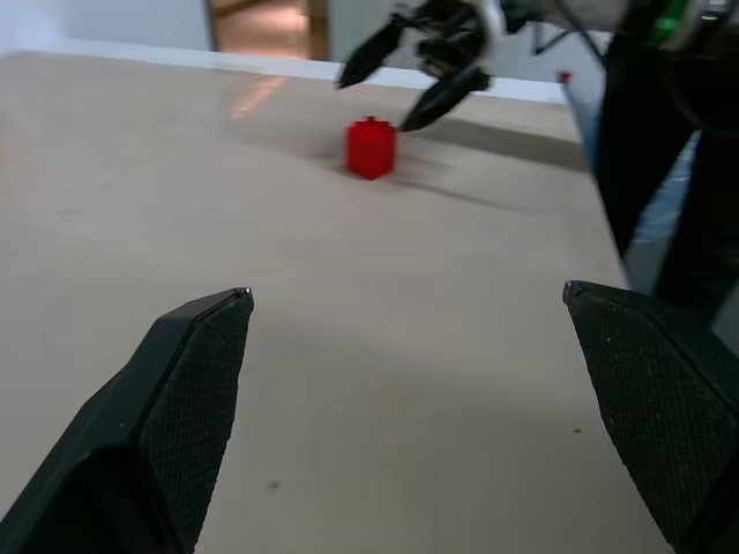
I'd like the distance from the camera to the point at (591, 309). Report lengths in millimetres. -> 91
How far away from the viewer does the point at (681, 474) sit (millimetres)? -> 65
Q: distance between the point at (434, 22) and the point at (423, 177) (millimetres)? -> 115
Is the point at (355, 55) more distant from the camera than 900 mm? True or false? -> false
